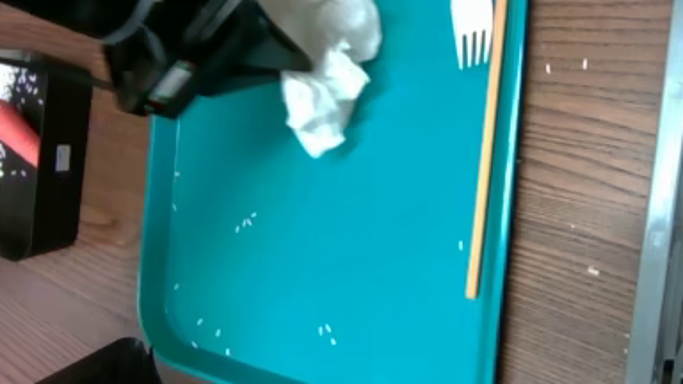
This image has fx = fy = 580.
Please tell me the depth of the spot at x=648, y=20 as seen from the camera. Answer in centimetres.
27.7 cm

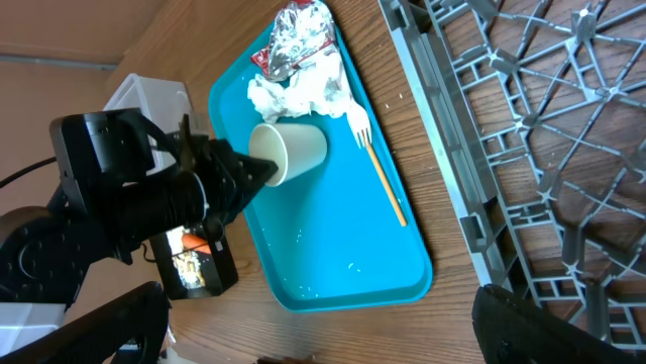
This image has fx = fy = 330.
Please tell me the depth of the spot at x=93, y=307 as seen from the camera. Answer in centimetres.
82.9 cm

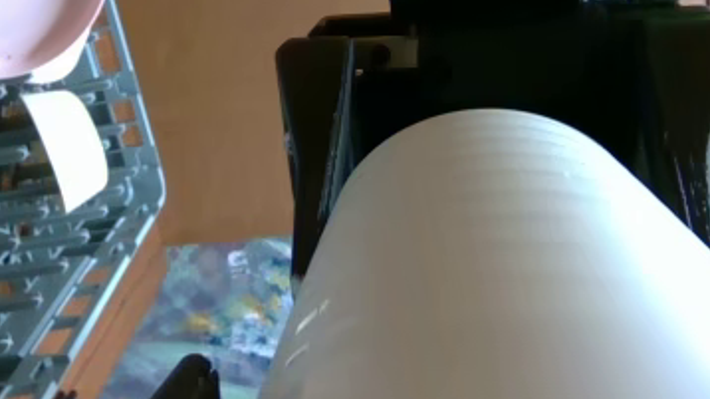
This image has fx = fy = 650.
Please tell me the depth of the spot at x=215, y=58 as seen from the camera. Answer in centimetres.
92.1 cm

